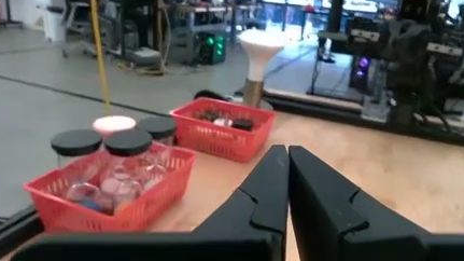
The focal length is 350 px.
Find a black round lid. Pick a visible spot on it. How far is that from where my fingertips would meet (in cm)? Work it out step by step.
Where the fingertips would meet: pixel (286, 157), depth ≈ 11.0 cm
Black round lid: pixel (76, 142), depth ≈ 33.2 cm
Forward = object depth - fingertip depth = 33.2 - 11.0 = 22.2 cm
Right of the fingertips ≈ -17.9 cm
Down from the fingertips ≈ 2.5 cm
Distance = √(forward² + right² + down²) = √(22.2² + (-17.9)² + 2.5²) = 28.6 cm
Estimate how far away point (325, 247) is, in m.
0.069
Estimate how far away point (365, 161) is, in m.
0.585
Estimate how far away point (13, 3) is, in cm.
556.2
